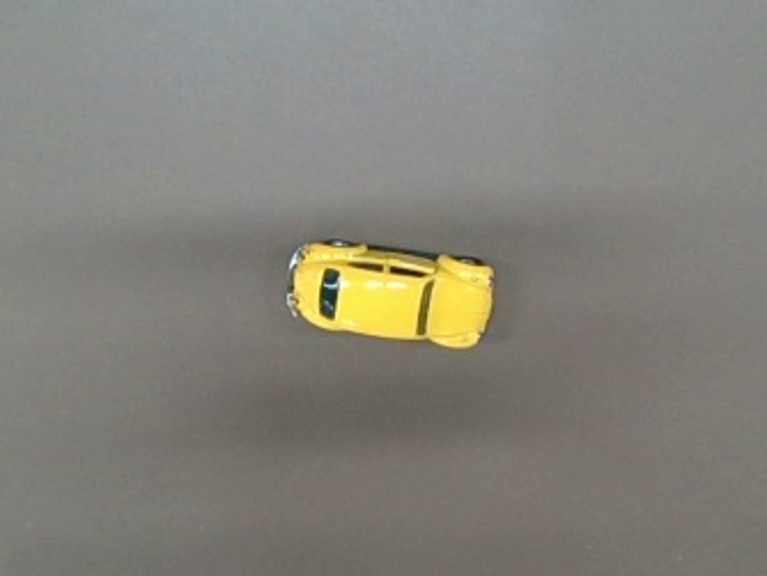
Query: Quick check: width of the yellow beetle car, in cm?
Result: 4.7 cm
Query: At what distance from the camera does the yellow beetle car appear, in cm?
Result: 45.2 cm
Query: Longest side of the yellow beetle car — how long, in cm?
Result: 10.7 cm
